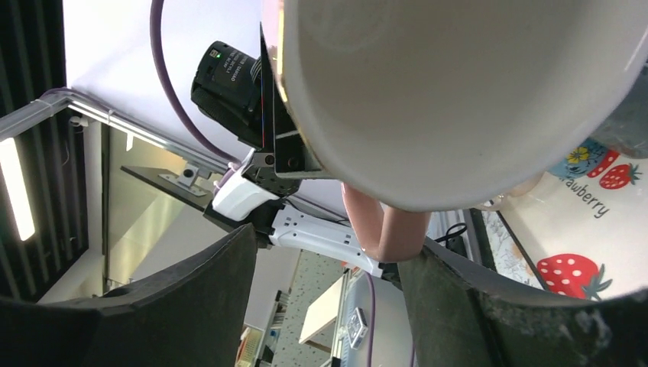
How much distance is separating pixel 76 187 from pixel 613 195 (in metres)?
3.883

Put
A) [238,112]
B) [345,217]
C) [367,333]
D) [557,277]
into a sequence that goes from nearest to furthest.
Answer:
[238,112] < [557,277] < [367,333] < [345,217]

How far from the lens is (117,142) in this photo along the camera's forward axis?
311.5cm

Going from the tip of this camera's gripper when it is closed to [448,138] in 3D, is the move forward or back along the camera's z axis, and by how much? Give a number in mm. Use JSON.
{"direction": "back", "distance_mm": 62}

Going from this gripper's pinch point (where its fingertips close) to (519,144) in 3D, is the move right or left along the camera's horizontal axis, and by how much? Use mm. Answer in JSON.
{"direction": "right", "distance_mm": 47}

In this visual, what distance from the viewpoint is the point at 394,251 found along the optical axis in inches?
4.00

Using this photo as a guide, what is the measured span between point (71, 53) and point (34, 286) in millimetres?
3599

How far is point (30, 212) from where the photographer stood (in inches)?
106.87

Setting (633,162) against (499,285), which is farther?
(633,162)

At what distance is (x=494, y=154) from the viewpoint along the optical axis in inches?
3.14

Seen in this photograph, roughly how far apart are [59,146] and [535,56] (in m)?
3.488

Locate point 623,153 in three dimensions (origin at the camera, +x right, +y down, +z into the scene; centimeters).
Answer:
(34.0, -3.9, 37.4)

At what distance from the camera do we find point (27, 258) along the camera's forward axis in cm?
291.7

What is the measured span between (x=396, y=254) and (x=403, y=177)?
0.120 ft

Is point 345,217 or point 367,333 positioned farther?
point 345,217

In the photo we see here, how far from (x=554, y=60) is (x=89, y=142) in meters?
3.672

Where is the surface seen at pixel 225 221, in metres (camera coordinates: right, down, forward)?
(-0.162, 0.054, 0.524)

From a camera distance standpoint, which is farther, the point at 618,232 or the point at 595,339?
the point at 618,232

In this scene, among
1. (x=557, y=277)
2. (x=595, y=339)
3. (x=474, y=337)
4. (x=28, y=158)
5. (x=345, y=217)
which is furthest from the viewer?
(x=28, y=158)

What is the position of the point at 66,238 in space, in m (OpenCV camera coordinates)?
(-2.638, 0.514, 3.301)

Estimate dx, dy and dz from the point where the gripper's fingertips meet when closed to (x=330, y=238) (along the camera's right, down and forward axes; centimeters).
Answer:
(0.6, 6.6, 39.0)

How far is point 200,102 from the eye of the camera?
0.880 feet

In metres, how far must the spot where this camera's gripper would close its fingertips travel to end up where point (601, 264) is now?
0.372

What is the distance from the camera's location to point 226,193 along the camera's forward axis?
0.476 metres

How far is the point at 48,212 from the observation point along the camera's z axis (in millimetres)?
2905

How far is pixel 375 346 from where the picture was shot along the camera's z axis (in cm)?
72.6

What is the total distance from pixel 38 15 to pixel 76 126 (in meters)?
1.037
